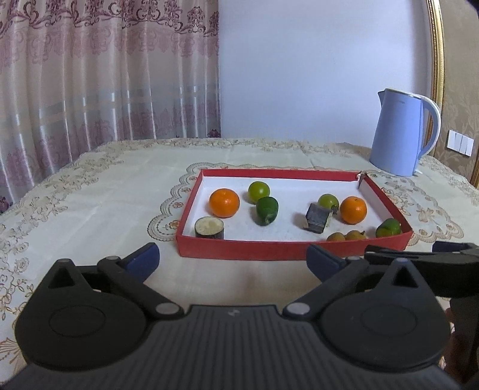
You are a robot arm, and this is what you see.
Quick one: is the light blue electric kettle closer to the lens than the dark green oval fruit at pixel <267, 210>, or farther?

farther

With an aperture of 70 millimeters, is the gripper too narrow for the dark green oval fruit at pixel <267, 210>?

no

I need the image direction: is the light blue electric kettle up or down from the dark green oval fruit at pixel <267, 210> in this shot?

up

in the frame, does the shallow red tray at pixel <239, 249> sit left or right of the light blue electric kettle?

left

